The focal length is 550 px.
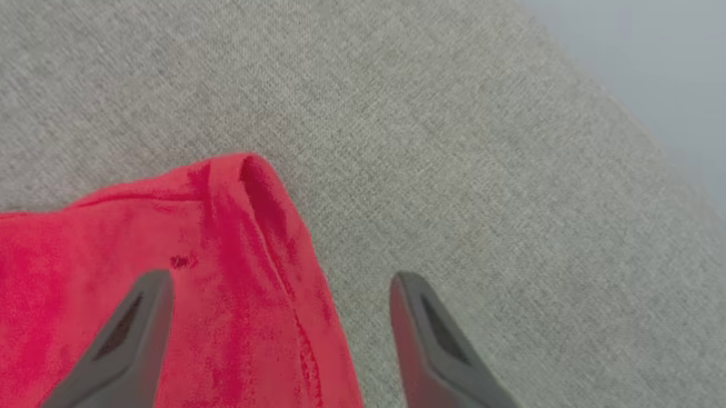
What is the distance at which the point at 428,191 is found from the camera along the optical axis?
0.156m

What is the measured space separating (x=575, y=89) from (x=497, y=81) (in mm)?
26

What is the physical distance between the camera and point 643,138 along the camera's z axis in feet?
0.603

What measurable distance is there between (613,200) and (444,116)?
55 millimetres

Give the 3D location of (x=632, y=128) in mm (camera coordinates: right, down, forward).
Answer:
(81, -23, 184)

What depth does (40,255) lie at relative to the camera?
0.115 metres

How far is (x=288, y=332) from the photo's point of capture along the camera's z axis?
0.124m

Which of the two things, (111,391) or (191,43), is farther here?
(191,43)

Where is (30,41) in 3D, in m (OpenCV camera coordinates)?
(-0.090, -0.045, 0.140)

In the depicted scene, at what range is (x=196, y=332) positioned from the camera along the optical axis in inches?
4.76

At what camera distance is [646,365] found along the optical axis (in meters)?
0.158

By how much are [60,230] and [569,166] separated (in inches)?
5.53

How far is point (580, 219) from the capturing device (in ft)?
0.548

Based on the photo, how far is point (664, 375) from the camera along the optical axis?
0.158 meters

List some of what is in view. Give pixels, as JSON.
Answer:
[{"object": "garment", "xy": [231, 236]}]

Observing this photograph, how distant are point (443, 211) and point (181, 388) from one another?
3.25 inches

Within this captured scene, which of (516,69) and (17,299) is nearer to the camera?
(17,299)
